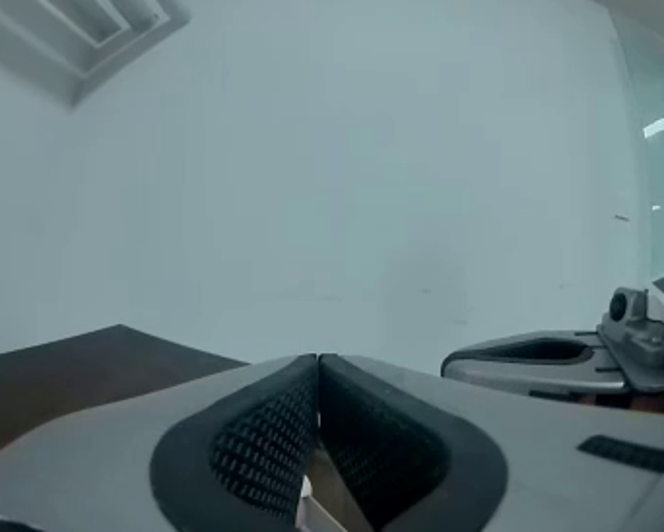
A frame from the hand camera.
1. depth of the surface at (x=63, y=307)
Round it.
102 centimeters
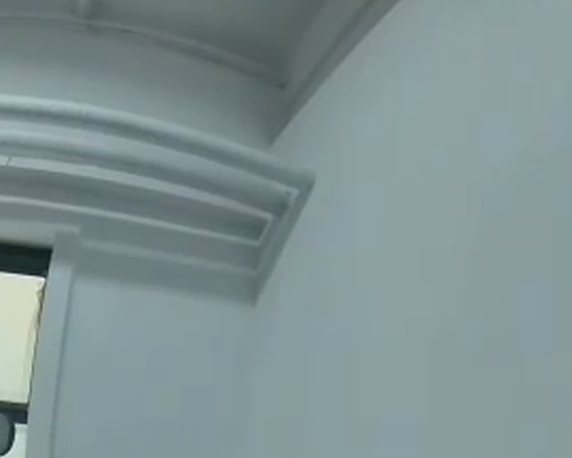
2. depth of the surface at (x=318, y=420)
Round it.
108 centimeters
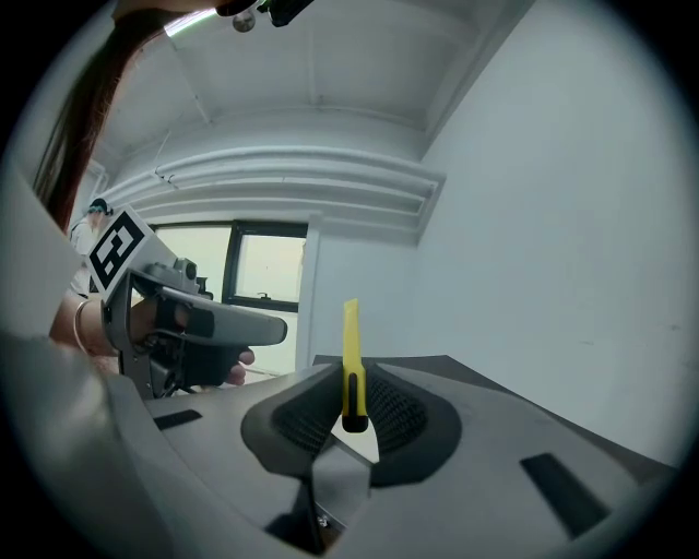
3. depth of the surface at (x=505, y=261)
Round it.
64 centimeters
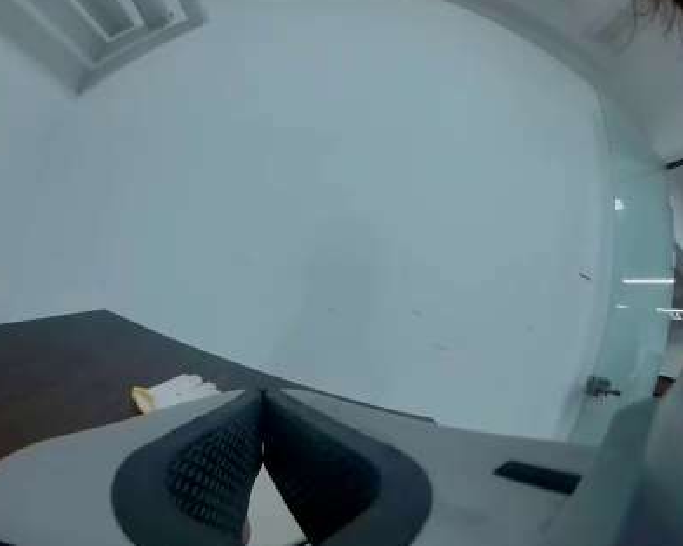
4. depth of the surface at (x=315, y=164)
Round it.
88 centimeters
